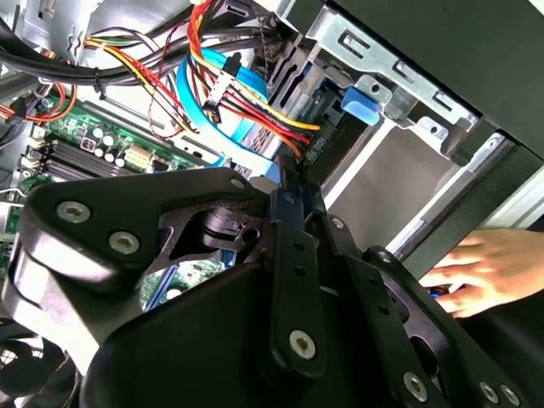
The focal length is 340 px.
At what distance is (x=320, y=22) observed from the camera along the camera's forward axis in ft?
0.384

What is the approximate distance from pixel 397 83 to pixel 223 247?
9.1 centimetres

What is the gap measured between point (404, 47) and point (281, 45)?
157mm

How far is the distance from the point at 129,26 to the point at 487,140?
0.834ft

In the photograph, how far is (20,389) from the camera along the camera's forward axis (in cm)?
28.7

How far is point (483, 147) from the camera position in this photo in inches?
5.88

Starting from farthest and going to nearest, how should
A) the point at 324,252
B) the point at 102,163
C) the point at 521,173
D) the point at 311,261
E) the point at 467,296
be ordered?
the point at 467,296, the point at 102,163, the point at 521,173, the point at 324,252, the point at 311,261

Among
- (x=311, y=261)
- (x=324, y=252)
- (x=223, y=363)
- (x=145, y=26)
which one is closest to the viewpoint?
(x=223, y=363)

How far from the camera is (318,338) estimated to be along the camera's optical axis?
0.068 m

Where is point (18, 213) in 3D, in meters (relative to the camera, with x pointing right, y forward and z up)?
(-0.242, 0.318, -0.011)

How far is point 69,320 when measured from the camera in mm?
68

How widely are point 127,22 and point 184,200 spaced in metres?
0.227

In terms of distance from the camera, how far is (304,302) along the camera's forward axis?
0.248ft

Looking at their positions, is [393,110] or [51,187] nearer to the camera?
[51,187]

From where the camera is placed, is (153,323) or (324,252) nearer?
(153,323)

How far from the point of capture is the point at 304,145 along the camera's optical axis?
15.2 cm

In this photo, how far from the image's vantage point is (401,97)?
14.9 cm

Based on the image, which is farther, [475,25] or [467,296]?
[467,296]

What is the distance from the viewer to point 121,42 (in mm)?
244

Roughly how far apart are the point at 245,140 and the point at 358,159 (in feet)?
0.308

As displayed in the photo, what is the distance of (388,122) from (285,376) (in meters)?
0.125

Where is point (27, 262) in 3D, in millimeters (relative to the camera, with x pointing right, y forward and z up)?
(-51, 70, -13)

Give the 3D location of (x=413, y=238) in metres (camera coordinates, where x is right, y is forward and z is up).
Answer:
(0.073, 0.171, -0.018)
